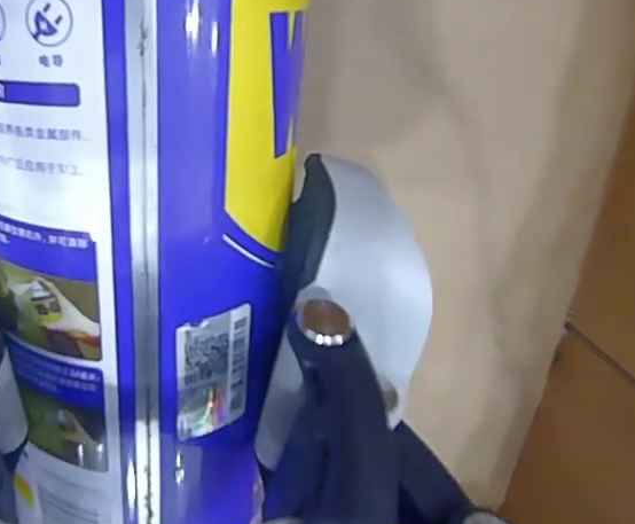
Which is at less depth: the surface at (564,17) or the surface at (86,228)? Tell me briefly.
The surface at (86,228), it seems.
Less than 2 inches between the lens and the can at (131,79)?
no
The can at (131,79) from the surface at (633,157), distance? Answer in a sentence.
It comes to 5.6 inches.
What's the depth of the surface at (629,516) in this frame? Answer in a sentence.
It's about 6.6 inches away.
